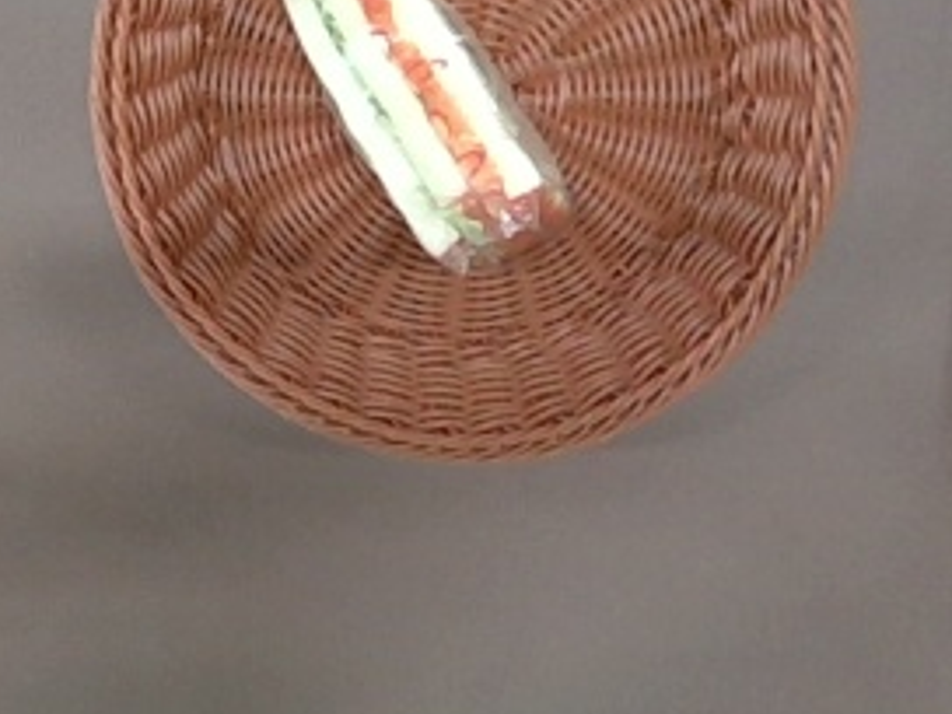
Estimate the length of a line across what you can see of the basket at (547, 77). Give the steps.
Real size ≈ 28.9 cm
Opposite edges: (92, 77), (852, 77)
Size in the image = 852 - 92 = 760 px
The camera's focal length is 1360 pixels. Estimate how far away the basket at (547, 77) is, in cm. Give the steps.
Depth = focal length * real size / size in the image = 1360 * 28.9 / 760 = 51.7 cm
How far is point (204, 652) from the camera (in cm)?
66.0
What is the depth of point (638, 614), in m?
0.644
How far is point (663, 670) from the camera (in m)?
0.652
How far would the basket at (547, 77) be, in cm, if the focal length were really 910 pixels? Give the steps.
Depth = focal length * real size / size in the image = 910 * 28.9 / 760 = 34.6 cm
